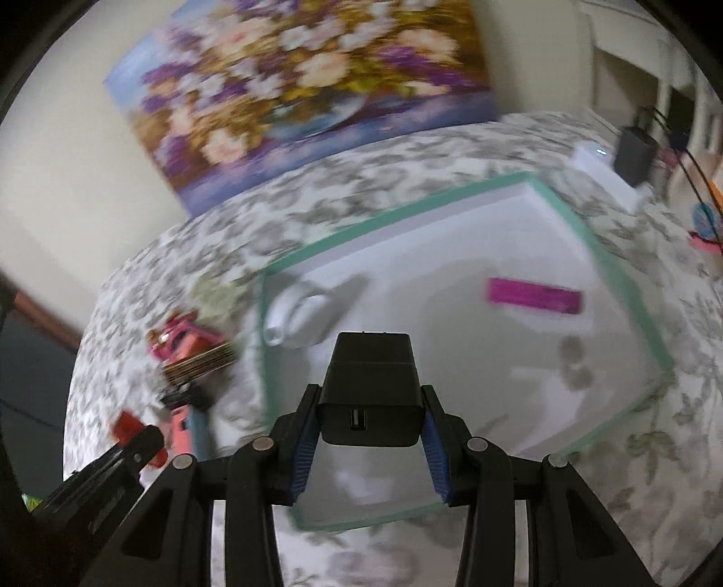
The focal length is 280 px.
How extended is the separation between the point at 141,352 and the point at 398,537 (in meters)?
0.402

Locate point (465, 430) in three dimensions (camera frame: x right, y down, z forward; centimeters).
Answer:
(3.3, 3.7, 8.3)

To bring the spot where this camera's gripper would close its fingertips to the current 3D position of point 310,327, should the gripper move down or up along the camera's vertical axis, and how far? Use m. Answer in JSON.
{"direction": "up", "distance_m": 0.030}

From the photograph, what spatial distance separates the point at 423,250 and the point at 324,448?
185 mm

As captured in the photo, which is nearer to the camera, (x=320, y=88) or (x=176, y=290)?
(x=320, y=88)

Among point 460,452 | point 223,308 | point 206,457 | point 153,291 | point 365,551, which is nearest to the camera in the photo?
point 460,452

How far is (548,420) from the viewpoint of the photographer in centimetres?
15.0

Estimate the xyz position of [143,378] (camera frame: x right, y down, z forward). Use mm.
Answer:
(-313, 84, 291)

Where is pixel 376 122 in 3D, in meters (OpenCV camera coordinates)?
(0.015, -0.296, 0.343)

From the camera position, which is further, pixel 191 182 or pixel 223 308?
pixel 191 182

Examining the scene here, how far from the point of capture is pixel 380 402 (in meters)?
0.097

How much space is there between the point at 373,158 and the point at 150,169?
0.451 meters

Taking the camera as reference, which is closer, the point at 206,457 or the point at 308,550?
the point at 308,550

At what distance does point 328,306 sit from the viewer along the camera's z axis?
224mm

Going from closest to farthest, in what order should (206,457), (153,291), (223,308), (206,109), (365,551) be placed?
(365,551) < (206,457) < (223,308) < (206,109) < (153,291)

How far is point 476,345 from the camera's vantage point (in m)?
0.189

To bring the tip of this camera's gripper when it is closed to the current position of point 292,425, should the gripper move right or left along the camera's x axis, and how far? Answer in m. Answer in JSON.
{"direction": "left", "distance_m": 0.026}

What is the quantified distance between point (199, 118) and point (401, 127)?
0.329 m

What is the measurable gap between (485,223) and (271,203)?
293 millimetres

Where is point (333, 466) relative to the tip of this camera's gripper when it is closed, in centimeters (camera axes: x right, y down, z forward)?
(-2.5, 7.0, 5.1)

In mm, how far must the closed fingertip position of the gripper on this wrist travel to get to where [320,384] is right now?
92

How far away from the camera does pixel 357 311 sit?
23.2cm

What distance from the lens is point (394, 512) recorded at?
0.154 m

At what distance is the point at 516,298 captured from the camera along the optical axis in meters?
0.187

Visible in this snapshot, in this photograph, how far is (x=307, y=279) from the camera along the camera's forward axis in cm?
26.6

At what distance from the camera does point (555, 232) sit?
0.207 m

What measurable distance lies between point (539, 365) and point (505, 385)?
0.030 metres
